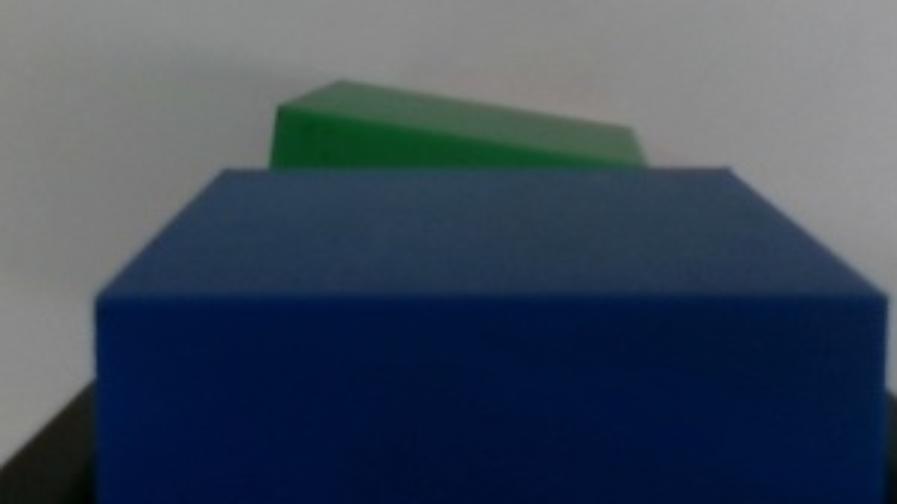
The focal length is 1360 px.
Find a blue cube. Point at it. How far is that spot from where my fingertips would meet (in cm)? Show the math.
Where the fingertips would meet: pixel (495, 474), depth ≈ 11.9 cm
Blue cube: pixel (496, 390), depth ≈ 9.2 cm
Forward = object depth − fingertip depth = 9.2 − 11.9 = -2.7 cm
Right of the fingertips ≈ -0.2 cm
Down from the fingertips ≈ -1.3 cm
Total distance = √(forward² + right² + down²) = √((-2.7)² + (-0.2)² + (-1.3)²) = 3.0 cm
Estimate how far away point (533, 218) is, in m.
0.118
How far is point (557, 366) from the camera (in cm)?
9.2
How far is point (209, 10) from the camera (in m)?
0.269
